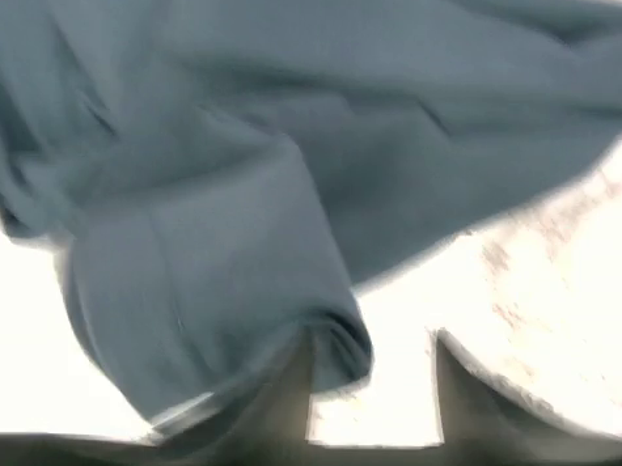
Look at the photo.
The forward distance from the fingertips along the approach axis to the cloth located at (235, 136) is 12.7cm.
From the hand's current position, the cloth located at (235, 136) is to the left.
